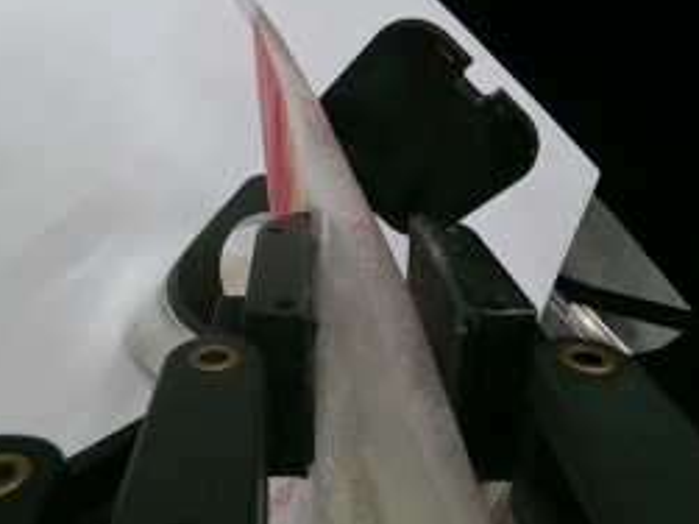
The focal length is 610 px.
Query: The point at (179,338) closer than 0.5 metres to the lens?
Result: yep
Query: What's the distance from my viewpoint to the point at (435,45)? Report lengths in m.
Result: Around 0.208 metres.
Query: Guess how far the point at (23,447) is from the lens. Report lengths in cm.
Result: Approximately 6.0 centimetres.
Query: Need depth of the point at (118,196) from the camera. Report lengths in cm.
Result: Its depth is about 29.1 centimetres.
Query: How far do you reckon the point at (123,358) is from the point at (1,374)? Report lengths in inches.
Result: Around 2.0 inches, point to point.
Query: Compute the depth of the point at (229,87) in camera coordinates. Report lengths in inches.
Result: It's 13.9 inches away.
